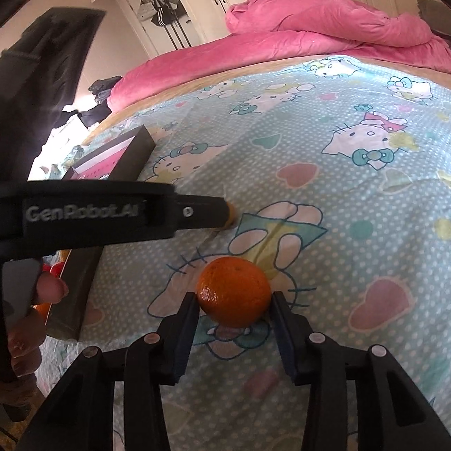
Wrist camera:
The orange at x=232, y=290 is approximately 40 millimetres in width.
